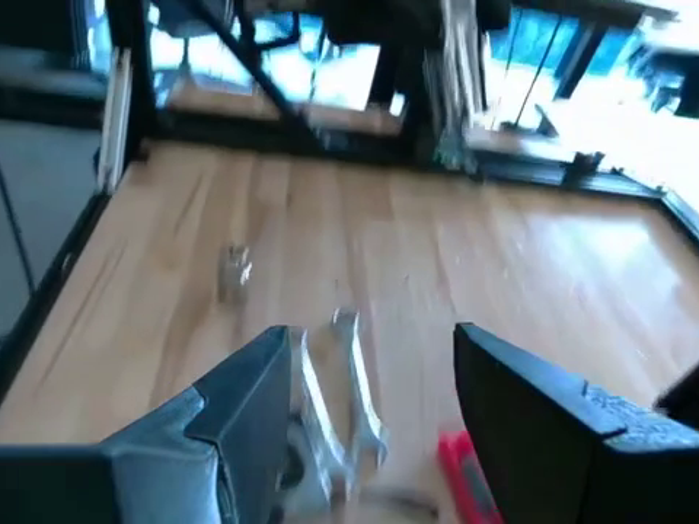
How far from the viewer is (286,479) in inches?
11.28

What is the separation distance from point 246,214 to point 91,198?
0.163 metres

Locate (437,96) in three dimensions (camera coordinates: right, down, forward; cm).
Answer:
(10.9, -20.6, 59.3)

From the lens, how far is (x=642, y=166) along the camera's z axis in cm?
77.9

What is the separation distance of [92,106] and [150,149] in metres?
0.101

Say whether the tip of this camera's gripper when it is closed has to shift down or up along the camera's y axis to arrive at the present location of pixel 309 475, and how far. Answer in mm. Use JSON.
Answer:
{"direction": "down", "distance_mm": 114}

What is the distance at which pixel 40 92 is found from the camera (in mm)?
591

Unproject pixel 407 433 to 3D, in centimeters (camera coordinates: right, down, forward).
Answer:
(4.4, 13.1, 36.2)

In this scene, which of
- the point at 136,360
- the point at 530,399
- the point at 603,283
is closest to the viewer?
the point at 530,399

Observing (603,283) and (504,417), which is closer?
(504,417)

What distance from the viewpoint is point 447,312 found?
467 mm

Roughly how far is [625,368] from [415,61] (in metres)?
0.405

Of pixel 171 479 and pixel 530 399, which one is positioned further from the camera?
pixel 530 399

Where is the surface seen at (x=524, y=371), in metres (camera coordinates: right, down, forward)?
(0.029, 0.018, 0.079)

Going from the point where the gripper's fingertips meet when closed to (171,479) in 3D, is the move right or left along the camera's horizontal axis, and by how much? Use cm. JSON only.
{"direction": "left", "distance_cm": 2.4}

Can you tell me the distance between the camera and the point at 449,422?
37.6 centimetres

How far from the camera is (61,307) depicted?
0.381m

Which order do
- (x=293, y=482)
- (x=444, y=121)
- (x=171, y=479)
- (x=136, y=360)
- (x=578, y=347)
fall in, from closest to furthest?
(x=171, y=479) → (x=293, y=482) → (x=136, y=360) → (x=578, y=347) → (x=444, y=121)

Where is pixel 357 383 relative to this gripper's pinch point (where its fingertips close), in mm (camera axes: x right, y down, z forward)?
(0, 79, 273)

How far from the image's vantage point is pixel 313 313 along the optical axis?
1.414 feet

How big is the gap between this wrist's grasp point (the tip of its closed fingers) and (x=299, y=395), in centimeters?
27.4

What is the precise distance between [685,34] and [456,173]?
1.867 m

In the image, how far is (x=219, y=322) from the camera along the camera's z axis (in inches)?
15.85

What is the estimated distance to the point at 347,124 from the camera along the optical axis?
680 mm

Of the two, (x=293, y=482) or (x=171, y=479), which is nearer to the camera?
(x=171, y=479)

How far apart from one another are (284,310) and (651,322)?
15.52 inches

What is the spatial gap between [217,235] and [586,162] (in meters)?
0.562
